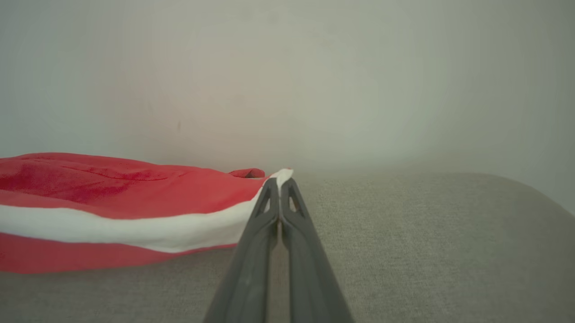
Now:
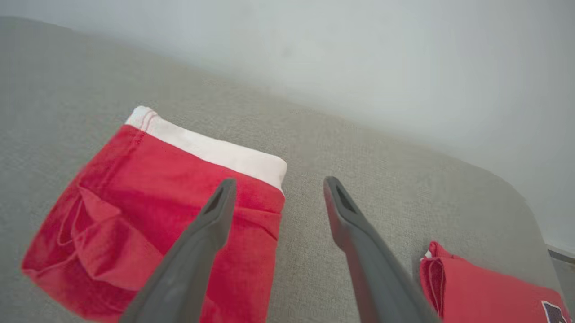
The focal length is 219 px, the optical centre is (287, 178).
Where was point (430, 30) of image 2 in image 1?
[328, 34]
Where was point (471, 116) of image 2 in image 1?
[428, 110]
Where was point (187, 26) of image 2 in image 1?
[74, 130]
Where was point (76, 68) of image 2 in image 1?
out of view
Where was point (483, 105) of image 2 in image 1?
[435, 92]
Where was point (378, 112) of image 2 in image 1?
[321, 144]
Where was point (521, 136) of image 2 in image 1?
[497, 109]
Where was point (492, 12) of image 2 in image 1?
out of view
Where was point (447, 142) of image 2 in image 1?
[417, 149]
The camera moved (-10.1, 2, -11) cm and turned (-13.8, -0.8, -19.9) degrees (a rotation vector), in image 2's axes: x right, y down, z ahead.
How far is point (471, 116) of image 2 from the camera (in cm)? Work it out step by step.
Same point in image 1: (428, 110)
Lens distortion: small
Corrected for the turn = (428, 110) rotated by (13.8, 0.8, 19.9) degrees = (470, 107)
Shift in y = 107 − 116 = -9 px, too small to triangulate
Estimated depth ≈ 42.4 cm
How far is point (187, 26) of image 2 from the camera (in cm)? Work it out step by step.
Same point in image 1: (74, 130)
Lens distortion: too large to triangulate
Estimated depth ≈ 44.6 cm
